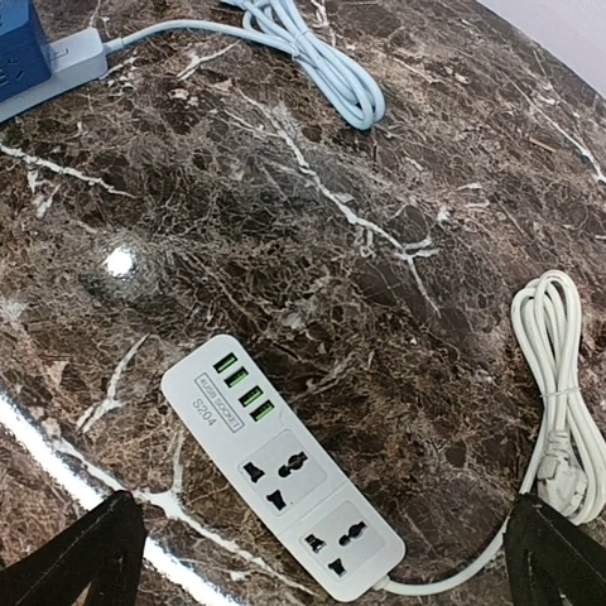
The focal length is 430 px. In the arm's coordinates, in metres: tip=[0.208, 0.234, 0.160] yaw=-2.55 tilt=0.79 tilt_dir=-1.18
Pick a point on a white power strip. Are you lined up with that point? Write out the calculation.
White power strip: at (231, 409)
Going straight down, the gripper lands at: (280, 480)
Gap right in the image ≈ -0.025 m
Gap up in the image ≈ 0.036 m
Image right, in the arm's axes = (cos(yaw), sin(yaw)) = (cos(-2.55), sin(-2.55)) = (-0.830, -0.558)
Image up, in the arm's axes = (-sin(yaw), cos(yaw)) = (0.558, -0.830)
Move = gap right × image right + gap up × image up = -0.025 × (-0.830, -0.558) + 0.036 × (0.558, -0.830) = (0.041, -0.016) m
Goal = tip + move = (0.208, 0.234) + (0.041, -0.016) = (0.249, 0.218) m
Distance to move = √(0.041² + (-0.016)²) = 0.044 m
Lined up (within 0.02 m)? 0.044 ≥ 0.02, so no
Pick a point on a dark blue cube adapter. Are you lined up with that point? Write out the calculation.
Dark blue cube adapter: at (4, 56)
Going straight down, the gripper lands at: (280, 480)
Gap right in the image ≈ -0.211 m
Gap up in the image ≈ 0.250 m
Image right, in the arm's axes = (cos(yaw), sin(yaw)) = (cos(-2.55), sin(-2.55)) = (-0.830, -0.558)
Image up, in the arm's axes = (-sin(yaw), cos(yaw)) = (0.558, -0.830)
Move = gap right × image right + gap up × image up = -0.211 × (-0.830, -0.558) + 0.250 × (0.558, -0.830) = (0.315, -0.090) m
Goal = tip + move = (0.208, 0.234) + (0.315, -0.090) = (0.523, 0.144) m
Distance to move = √(0.315² + (-0.090)²) = 0.328 m
Lined up (within 0.02 m)? 0.328 ≥ 0.02, so no
